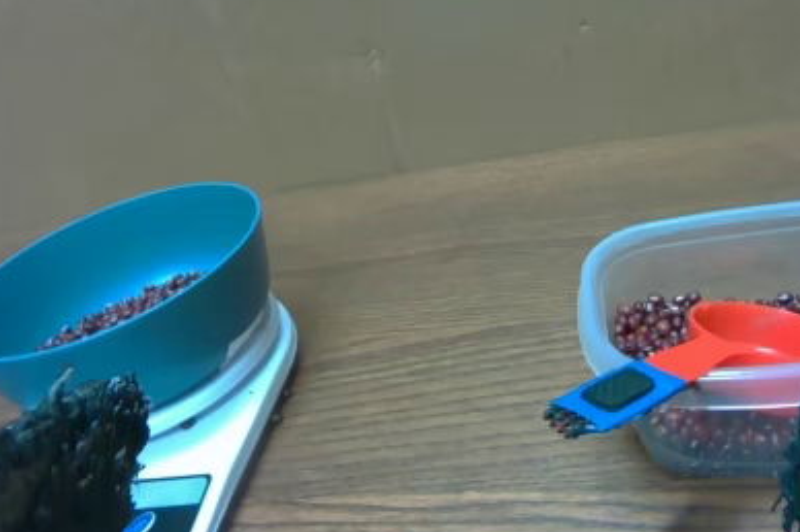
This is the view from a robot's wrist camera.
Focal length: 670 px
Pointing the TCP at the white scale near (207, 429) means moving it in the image down.
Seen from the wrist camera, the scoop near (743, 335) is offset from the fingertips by 11.3 centimeters right.
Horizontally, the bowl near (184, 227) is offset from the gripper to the left.
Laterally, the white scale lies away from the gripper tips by 14.1 centimeters left.
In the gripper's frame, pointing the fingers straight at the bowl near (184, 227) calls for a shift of 19.6 centimeters left and 14.8 centimeters down.
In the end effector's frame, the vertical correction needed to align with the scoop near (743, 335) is 10.9 centimeters down.
